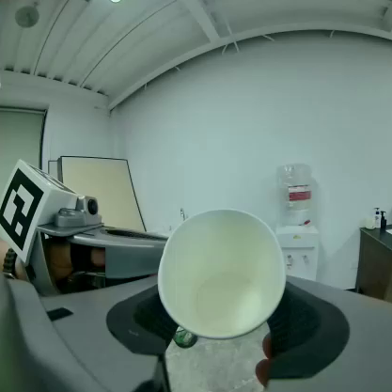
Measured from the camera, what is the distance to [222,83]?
122.4 centimetres

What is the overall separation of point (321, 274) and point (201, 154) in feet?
5.40

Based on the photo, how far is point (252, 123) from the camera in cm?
111.8

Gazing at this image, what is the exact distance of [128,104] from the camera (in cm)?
202.7

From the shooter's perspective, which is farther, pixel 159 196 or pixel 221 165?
pixel 159 196

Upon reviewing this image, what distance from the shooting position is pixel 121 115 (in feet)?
6.96

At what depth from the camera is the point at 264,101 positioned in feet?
3.40

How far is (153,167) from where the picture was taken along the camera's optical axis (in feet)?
5.83

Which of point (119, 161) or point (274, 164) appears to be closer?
point (274, 164)

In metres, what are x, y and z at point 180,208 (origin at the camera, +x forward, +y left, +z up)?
(1.603, 0.170, -0.136)

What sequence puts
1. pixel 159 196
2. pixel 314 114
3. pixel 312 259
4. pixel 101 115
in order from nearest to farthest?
1. pixel 312 259
2. pixel 314 114
3. pixel 159 196
4. pixel 101 115

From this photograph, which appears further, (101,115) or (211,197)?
(101,115)

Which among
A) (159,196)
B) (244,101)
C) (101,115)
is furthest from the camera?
(101,115)

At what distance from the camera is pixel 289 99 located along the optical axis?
0.92 metres

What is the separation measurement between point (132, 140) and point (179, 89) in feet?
3.18

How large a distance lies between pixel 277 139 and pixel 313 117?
0.37 metres

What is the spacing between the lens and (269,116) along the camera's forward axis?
103.3cm

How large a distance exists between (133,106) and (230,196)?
2005 mm

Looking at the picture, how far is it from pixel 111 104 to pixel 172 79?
1.21 meters

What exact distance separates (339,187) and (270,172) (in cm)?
60.5

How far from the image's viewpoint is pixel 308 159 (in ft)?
2.96

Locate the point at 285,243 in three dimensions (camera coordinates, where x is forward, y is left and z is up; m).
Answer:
(0.820, -0.604, -0.326)

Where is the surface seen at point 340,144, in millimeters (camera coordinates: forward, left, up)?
(743, -1126, 439)
